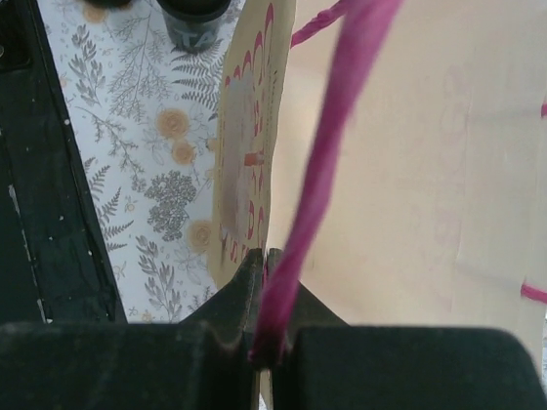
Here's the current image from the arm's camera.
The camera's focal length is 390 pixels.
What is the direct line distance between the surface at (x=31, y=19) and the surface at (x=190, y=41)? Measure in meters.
The direct distance between the surface at (x=31, y=19) and the surface at (x=190, y=41) works out to 0.198 m.
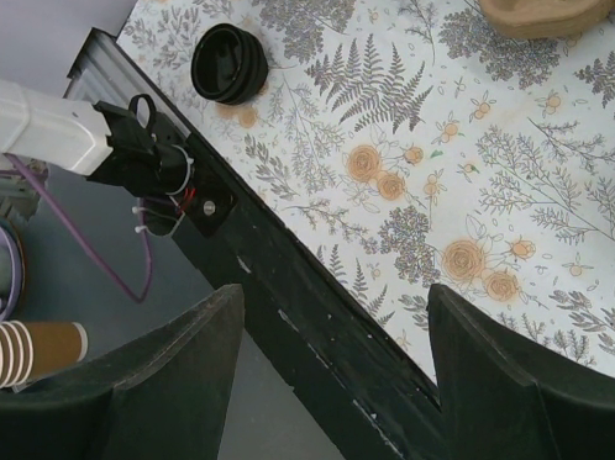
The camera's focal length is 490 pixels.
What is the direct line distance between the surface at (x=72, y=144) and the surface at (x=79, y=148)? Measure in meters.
The direct distance between the surface at (x=72, y=144) and the surface at (x=79, y=148) works out to 0.008 m.
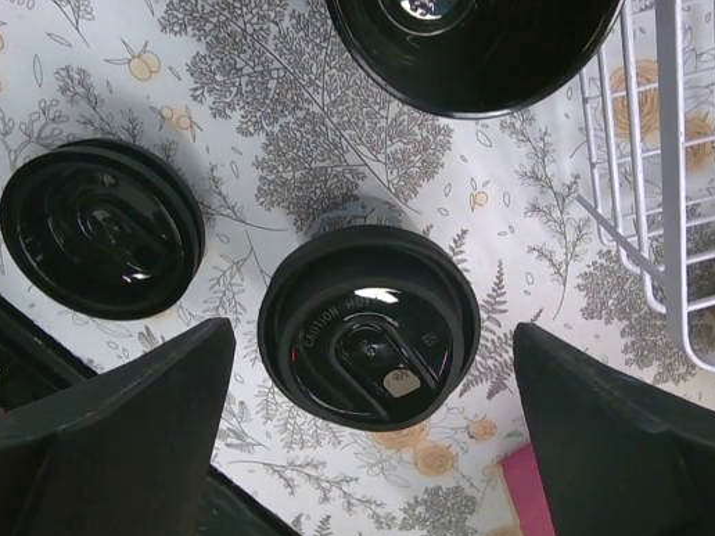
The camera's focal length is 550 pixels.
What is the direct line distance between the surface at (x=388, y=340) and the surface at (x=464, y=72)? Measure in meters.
The direct distance between the surface at (x=388, y=340) and the surface at (x=464, y=72) works out to 0.101 m.
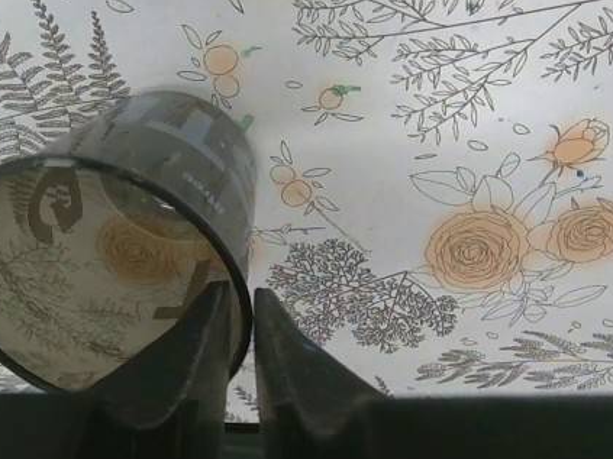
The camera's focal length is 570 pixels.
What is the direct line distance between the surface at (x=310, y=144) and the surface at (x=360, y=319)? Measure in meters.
The direct distance between the surface at (x=310, y=144) and the surface at (x=360, y=319) works out to 0.089 m.
